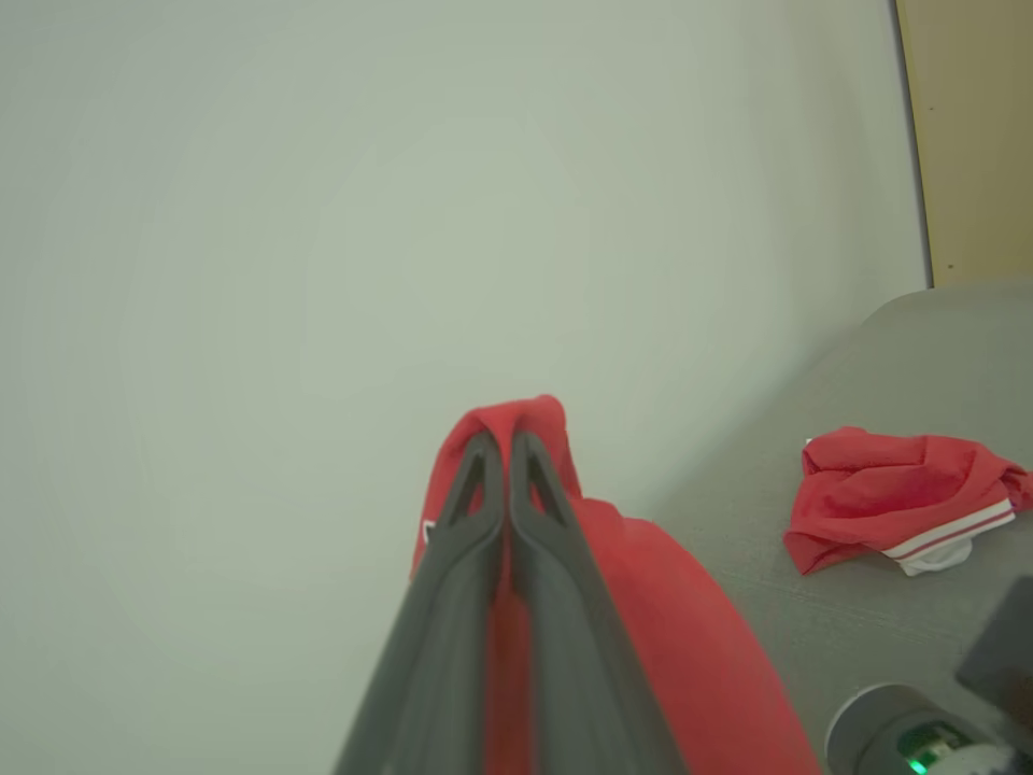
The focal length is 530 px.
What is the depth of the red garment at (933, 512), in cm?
43.0
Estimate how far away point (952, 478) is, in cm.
41.1
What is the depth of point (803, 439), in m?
0.673
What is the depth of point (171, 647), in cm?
44.8
